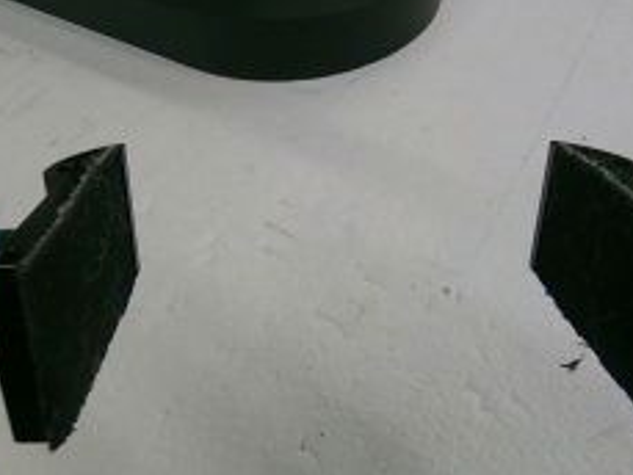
Now determine: the point at (294, 274) or the point at (421, 81), which is farther from the camera? The point at (421, 81)
Now determine: the point at (283, 376) or the point at (324, 222), which is farther from the camera? The point at (324, 222)
Now determine: the point at (128, 6) or the point at (620, 252), which is farther from the camera? The point at (128, 6)
Estimate the camera's range to the point at (501, 305). In centimeters, please. ~18.1 cm
What is the true 3D distance from the point at (324, 222) to the point at (128, 6), in centimeters? ~13.3 cm
